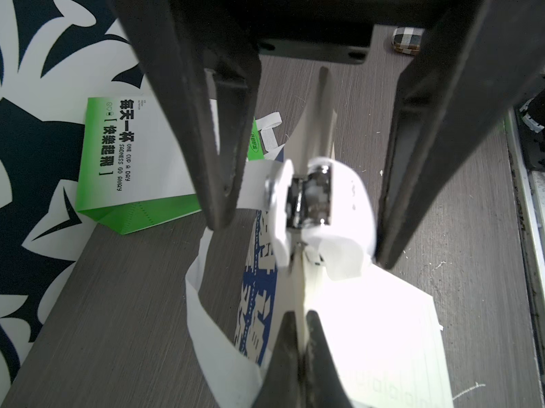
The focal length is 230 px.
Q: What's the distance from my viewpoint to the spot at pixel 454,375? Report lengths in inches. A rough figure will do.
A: about 11 in
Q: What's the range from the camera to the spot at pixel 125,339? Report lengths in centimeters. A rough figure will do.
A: about 37 cm
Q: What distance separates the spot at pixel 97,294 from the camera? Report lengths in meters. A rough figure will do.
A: about 0.41 m
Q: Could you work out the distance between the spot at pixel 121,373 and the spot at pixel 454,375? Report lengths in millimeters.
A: about 450 mm
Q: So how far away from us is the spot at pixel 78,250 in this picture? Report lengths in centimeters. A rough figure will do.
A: about 45 cm
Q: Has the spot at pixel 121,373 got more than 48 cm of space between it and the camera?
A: no
